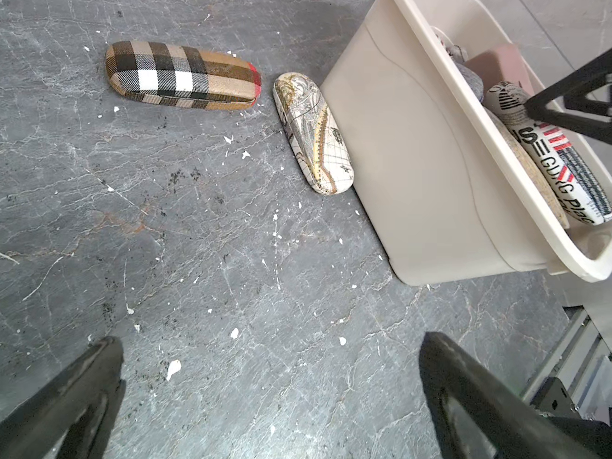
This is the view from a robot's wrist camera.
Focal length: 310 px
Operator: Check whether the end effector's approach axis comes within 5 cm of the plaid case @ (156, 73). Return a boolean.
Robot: False
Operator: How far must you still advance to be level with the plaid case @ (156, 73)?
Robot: It's 23.5 cm.
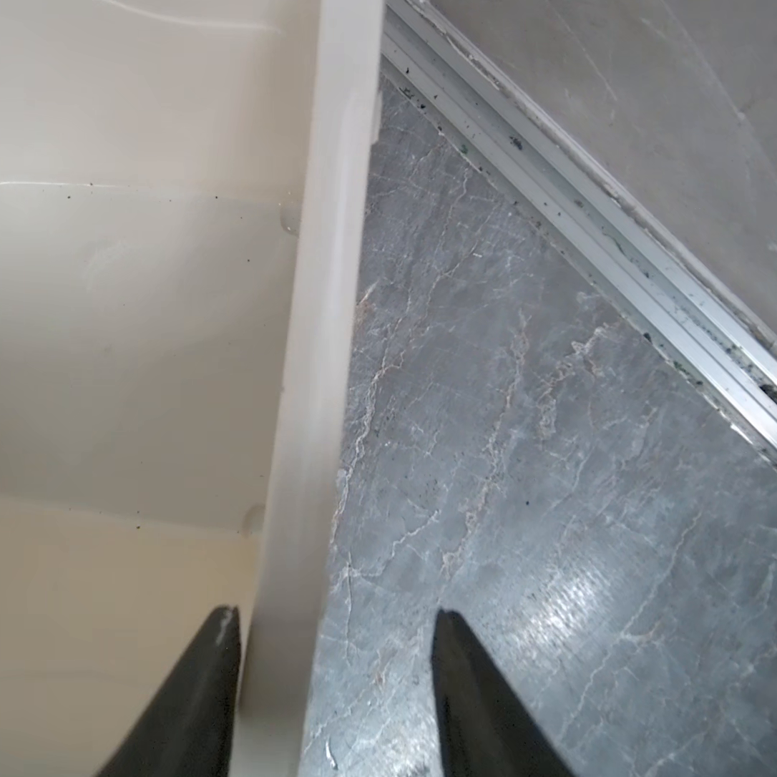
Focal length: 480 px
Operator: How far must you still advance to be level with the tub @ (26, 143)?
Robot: It's 20.6 cm.
